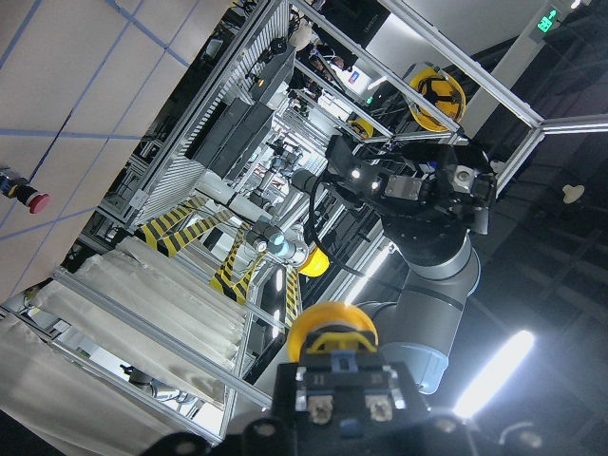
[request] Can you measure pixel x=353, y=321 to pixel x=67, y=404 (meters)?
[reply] 2.31
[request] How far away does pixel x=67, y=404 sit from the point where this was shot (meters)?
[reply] 2.04
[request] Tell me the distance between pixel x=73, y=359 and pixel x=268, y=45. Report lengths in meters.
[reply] 1.82
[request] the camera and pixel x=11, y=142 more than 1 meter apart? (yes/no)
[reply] no
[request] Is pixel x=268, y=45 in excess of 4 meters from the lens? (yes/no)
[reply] no
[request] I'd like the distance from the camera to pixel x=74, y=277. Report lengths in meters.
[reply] 1.39
